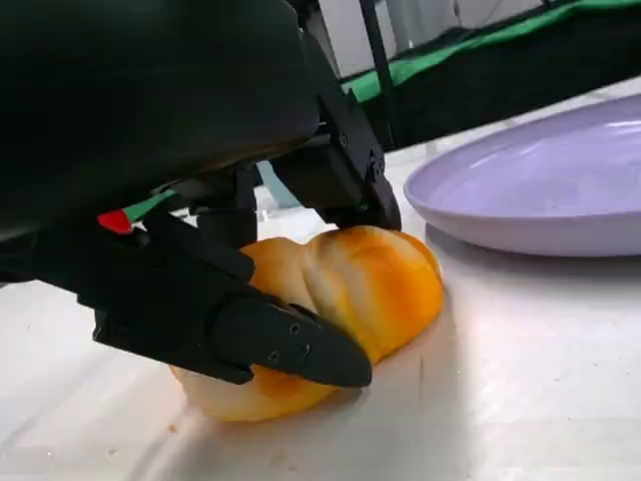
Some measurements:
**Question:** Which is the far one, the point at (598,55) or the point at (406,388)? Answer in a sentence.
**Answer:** The point at (598,55) is further away.

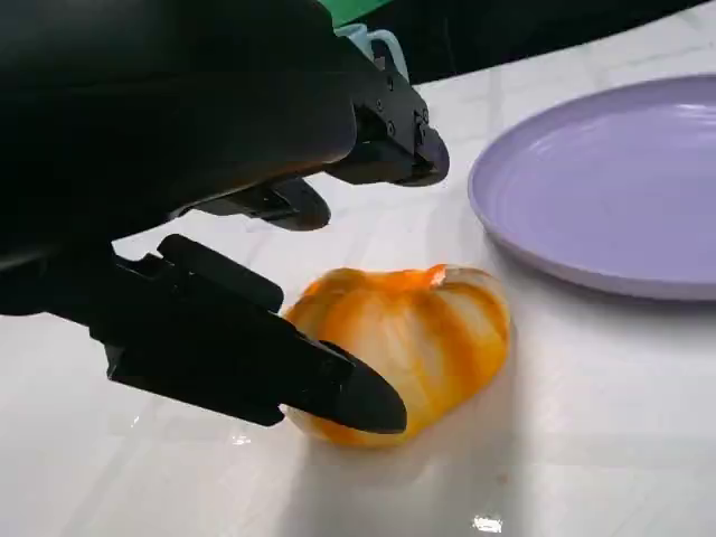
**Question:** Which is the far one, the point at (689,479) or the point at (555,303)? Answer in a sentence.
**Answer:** The point at (555,303) is further away.

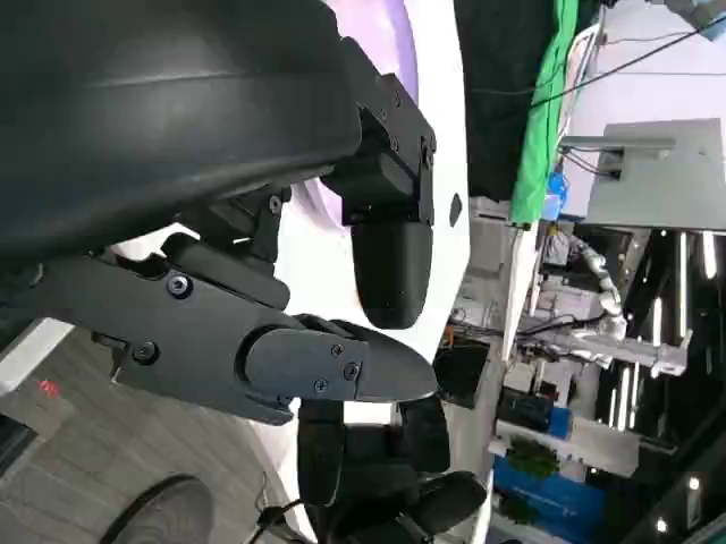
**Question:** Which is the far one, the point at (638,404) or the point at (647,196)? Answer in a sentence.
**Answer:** The point at (638,404) is further away.

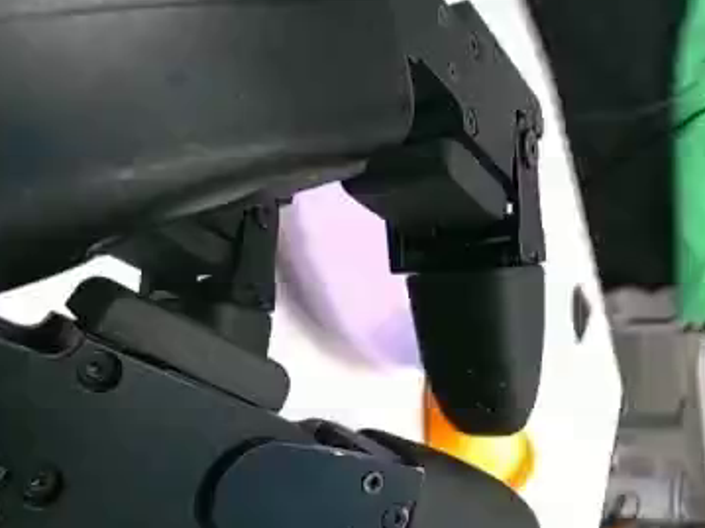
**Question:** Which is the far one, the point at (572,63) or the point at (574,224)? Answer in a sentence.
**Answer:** The point at (572,63) is further away.

